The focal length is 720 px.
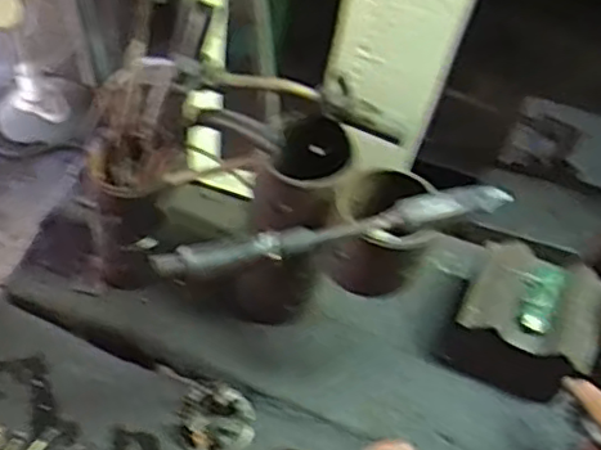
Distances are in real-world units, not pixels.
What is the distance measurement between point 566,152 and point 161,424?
1195 mm

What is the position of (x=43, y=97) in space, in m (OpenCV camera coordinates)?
(-0.828, -0.417, 2.256)

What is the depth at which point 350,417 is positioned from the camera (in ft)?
2.504

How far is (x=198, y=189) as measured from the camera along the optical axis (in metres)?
0.921

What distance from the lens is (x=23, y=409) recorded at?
2.345 ft

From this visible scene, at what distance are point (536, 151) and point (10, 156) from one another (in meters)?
1.496

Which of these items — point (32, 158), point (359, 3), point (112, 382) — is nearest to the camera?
point (112, 382)

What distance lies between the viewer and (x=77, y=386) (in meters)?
0.746

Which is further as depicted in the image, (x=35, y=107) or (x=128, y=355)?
(x=35, y=107)

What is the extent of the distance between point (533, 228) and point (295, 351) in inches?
19.97

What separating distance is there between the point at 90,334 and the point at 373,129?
1.258 ft

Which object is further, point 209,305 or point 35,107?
point 35,107

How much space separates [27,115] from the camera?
7.502 ft

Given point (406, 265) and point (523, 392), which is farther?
point (523, 392)

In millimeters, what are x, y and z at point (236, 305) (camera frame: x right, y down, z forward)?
(-73, 90, 803)

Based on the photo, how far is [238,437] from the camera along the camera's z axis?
72.6cm

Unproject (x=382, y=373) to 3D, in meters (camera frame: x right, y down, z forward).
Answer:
(0.086, 0.163, 0.804)

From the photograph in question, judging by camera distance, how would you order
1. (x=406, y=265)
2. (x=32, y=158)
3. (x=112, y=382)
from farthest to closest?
(x=32, y=158)
(x=112, y=382)
(x=406, y=265)

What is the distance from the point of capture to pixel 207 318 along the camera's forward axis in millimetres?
800

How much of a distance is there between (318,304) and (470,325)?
0.522ft

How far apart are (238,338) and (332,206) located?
23.8 cm

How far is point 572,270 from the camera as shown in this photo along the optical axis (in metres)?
0.801

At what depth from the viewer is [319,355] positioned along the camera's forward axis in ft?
2.618
